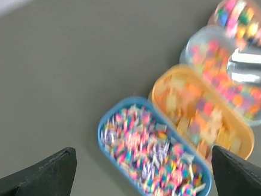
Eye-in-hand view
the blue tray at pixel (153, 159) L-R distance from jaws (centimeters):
right by 1.7
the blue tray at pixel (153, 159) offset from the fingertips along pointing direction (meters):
0.107
